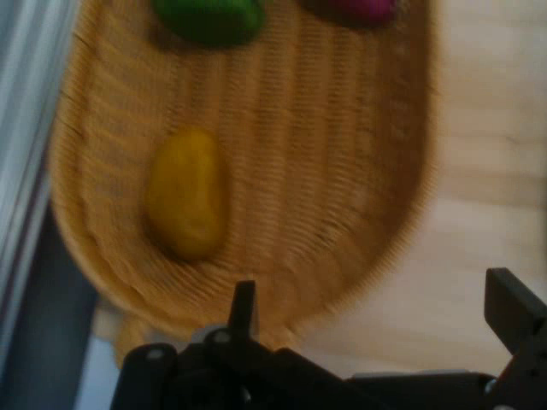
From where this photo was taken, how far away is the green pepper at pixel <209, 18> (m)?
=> about 0.402 meters
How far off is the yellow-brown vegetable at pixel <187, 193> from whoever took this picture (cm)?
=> about 37.4 centimeters
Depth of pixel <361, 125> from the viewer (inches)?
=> about 15.7 inches
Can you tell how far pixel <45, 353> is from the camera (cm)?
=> about 42.2 centimeters
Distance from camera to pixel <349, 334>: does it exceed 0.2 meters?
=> yes
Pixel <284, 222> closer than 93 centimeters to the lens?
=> yes
